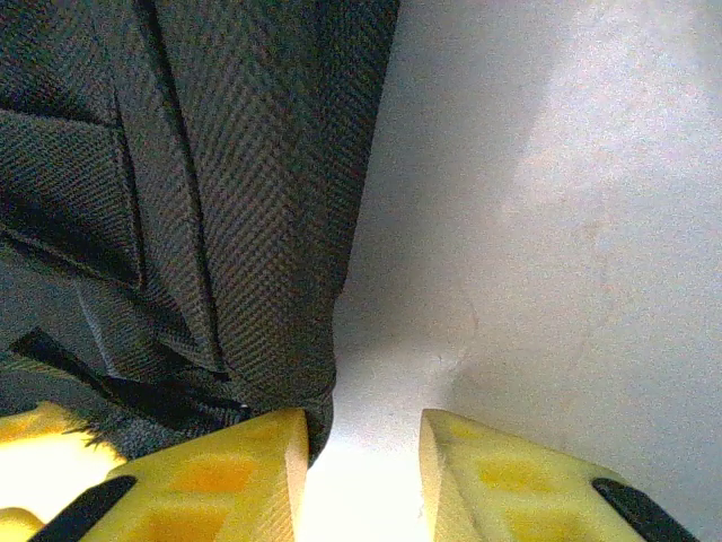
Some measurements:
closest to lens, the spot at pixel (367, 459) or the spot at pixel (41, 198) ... spot at pixel (41, 198)
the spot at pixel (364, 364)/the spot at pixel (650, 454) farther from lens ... spot at pixel (364, 364)
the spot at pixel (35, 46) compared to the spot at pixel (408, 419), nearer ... spot at pixel (35, 46)
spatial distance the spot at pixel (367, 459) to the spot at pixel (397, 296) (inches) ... 2
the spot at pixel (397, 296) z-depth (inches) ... 4
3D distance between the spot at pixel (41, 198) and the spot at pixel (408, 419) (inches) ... 4
